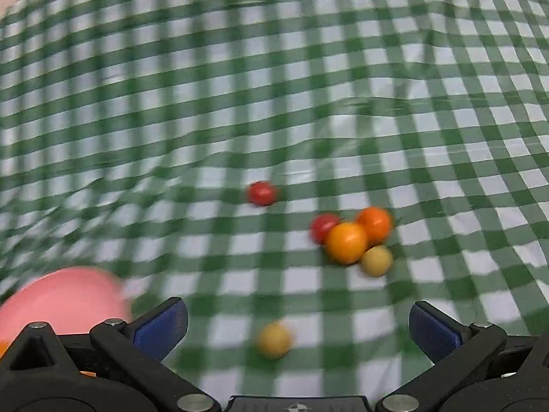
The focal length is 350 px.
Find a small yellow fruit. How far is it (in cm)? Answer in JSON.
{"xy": [376, 260], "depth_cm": 31.2}
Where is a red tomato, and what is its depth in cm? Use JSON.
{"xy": [324, 222], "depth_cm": 35.8}
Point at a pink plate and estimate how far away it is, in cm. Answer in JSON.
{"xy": [73, 300], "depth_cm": 31.1}
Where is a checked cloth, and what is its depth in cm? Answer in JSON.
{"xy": [477, 79], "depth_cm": 45.2}
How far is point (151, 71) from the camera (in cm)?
50.4
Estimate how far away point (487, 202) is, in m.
0.363
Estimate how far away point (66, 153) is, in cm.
49.8
